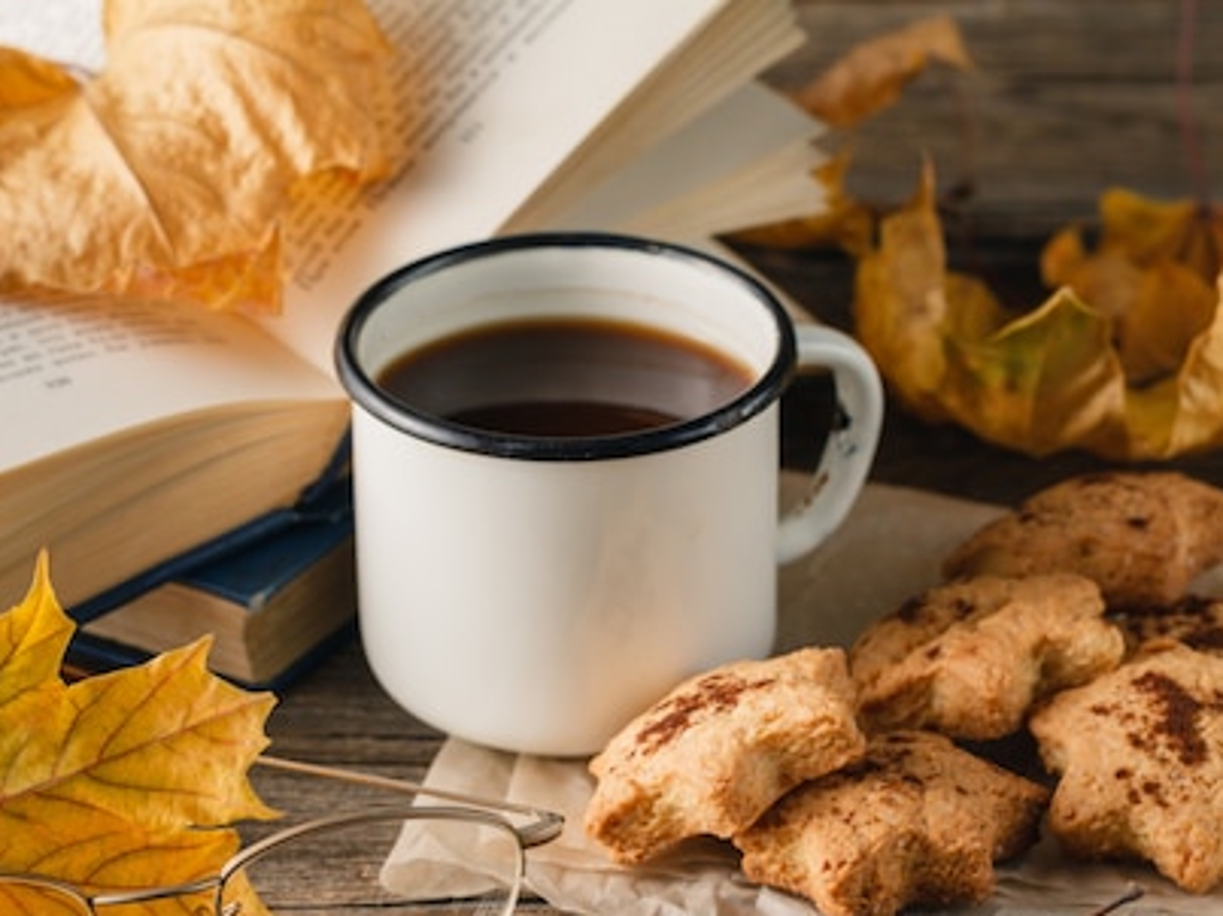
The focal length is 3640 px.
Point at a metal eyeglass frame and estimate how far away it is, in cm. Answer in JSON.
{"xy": [141, 896], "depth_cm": 60.4}
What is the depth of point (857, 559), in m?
0.73
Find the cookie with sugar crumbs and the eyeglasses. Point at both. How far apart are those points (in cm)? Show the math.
Cookie with sugar crumbs: at (896, 832), depth ≈ 61.3 cm
Eyeglasses: at (253, 914), depth ≈ 62.0 cm
Difference across the image ≈ 11.0 cm
Depth difference = 62.0 - 61.3 = 0.7 cm
Distance = √(difference across the image² + depth difference²) = √(11.0² + 0.7²) = 11.0 cm
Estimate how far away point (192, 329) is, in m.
0.71
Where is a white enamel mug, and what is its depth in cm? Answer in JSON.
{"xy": [581, 520], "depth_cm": 63.5}
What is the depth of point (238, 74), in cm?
70.6
